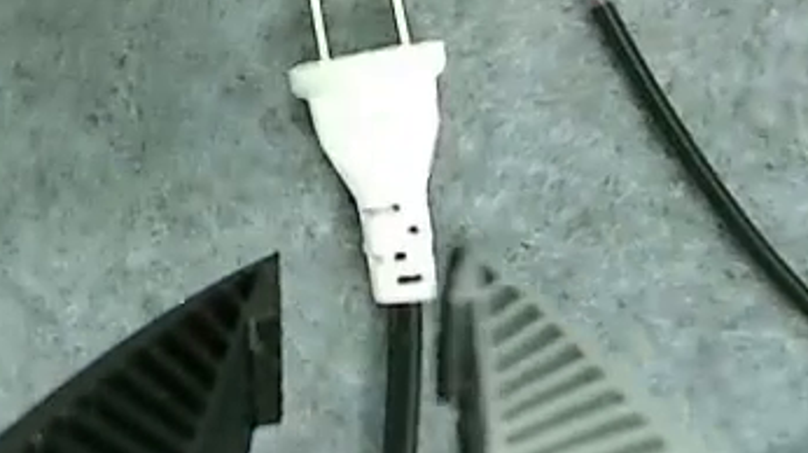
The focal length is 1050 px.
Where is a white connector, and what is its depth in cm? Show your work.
Pixel: (372, 101)
Edge pixels: (316, 128), (437, 132)
Apparent span = √((437 − 316)² + (132 − 128)²) = 121 px
Actual span ≈ 1.8 cm
Distance from the camera = focal length × actual span / apparent span = 1050 × 1.8 / 121 = 15.6 cm
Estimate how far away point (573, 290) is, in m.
0.159
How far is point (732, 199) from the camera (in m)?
0.157
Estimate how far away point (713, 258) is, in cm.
15.8
